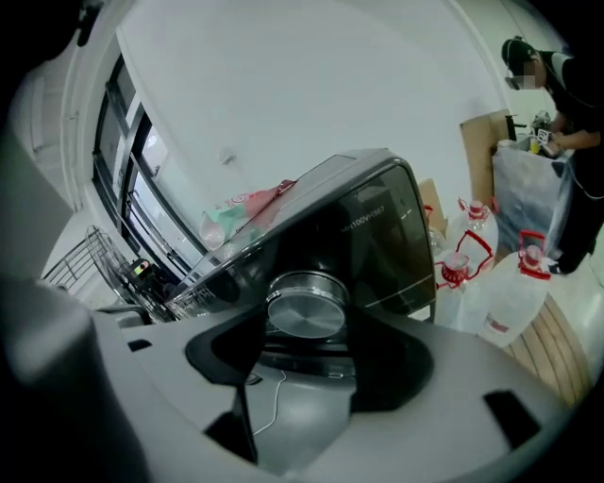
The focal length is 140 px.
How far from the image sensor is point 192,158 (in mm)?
782

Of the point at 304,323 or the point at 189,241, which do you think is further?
the point at 189,241

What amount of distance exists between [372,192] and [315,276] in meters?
0.062

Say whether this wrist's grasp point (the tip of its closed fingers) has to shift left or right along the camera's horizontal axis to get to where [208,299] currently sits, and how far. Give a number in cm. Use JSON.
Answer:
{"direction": "left", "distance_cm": 9.9}

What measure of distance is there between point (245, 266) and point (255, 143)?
0.861m

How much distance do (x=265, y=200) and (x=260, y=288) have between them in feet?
0.820

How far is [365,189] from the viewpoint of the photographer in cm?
6.8

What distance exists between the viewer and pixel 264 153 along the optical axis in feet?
2.392

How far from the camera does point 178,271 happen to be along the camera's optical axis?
2016 mm

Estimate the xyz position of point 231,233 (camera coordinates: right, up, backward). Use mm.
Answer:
(-150, 11, -269)

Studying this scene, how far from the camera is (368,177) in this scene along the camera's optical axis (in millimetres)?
66

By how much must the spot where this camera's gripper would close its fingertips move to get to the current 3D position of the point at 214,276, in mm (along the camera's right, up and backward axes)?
(-75, 19, -7)

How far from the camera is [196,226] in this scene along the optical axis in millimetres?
1549

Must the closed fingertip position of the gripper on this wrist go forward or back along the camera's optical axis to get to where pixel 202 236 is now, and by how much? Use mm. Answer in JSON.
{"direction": "forward", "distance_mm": 187}

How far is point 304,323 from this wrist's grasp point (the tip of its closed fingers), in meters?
0.016

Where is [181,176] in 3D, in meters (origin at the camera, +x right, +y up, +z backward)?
(-1.355, 0.679, -1.189)

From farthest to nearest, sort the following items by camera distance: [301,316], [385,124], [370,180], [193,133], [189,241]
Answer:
[189,241], [193,133], [385,124], [301,316], [370,180]

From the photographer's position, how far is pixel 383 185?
66 mm

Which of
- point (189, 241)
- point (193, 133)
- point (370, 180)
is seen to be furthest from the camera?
point (189, 241)

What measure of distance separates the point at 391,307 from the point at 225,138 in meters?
1.062

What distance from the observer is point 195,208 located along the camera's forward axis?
139.0 centimetres

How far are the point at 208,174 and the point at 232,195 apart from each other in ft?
0.811

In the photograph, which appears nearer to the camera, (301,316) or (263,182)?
(301,316)

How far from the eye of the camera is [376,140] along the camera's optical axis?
601mm

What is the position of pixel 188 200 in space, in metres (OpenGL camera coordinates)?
(-1.361, 0.446, -1.345)

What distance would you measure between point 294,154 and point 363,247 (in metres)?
0.792

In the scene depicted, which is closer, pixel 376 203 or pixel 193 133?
pixel 376 203
